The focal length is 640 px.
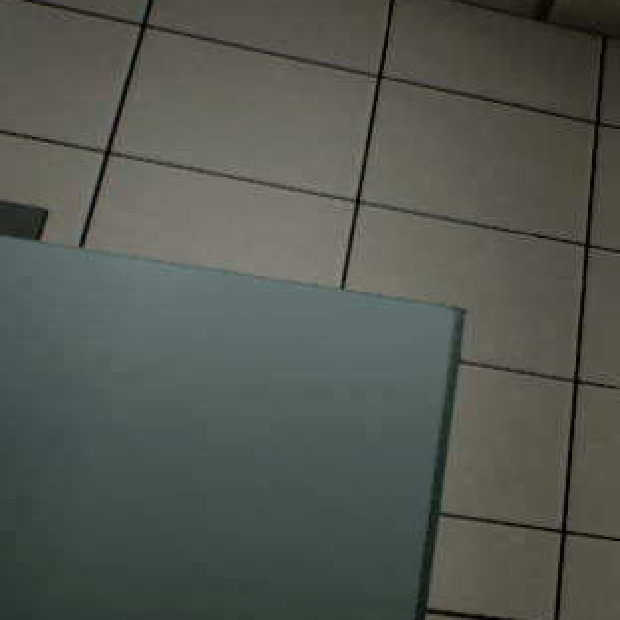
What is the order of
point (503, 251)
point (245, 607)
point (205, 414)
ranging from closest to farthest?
1. point (245, 607)
2. point (205, 414)
3. point (503, 251)

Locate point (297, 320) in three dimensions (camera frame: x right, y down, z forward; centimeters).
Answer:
(-2, 4, 187)

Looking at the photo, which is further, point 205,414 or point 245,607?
point 205,414

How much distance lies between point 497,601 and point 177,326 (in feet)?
4.10

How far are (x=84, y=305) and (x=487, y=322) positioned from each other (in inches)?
48.2

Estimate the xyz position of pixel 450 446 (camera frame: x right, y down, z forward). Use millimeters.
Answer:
(448, 432, 1936)

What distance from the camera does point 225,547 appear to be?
1.71m

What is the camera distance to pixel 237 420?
71.1 inches

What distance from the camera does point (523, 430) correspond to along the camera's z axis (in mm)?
1945

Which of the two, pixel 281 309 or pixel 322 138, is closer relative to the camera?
pixel 281 309

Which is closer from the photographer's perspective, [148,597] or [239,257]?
[148,597]

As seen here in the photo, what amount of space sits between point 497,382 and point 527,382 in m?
0.10

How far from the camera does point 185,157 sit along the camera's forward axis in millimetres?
2227

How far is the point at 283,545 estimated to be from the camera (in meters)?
1.69

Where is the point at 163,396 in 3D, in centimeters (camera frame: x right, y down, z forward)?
(-39, 25, 185)

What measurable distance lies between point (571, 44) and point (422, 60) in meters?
0.59

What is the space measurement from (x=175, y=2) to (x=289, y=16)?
0.39m

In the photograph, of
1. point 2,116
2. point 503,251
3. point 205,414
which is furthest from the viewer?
point 2,116

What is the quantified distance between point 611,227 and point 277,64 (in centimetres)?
130

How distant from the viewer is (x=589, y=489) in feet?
6.18

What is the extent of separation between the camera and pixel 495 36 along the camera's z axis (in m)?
2.36

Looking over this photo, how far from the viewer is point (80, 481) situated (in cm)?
180

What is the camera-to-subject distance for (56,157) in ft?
7.32
